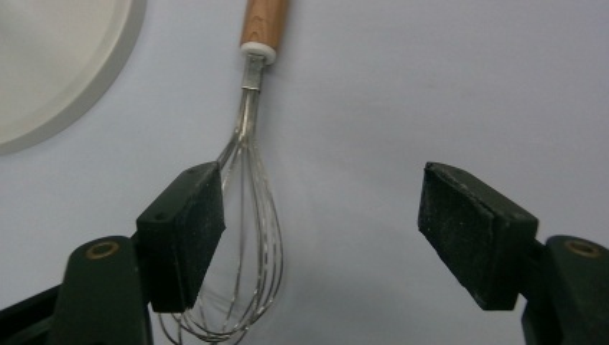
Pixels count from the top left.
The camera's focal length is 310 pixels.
Roughly how far is the whisk near (263, 25) from pixel (275, 311) in the actual scene? I get 6.0 inches.
Straight-line distance, pixel (434, 69) to pixel (394, 108)? My estimate is 1.2 inches.
What depth does the camera see the whisk near (263, 25) at? Somewhere near 6.6 inches.
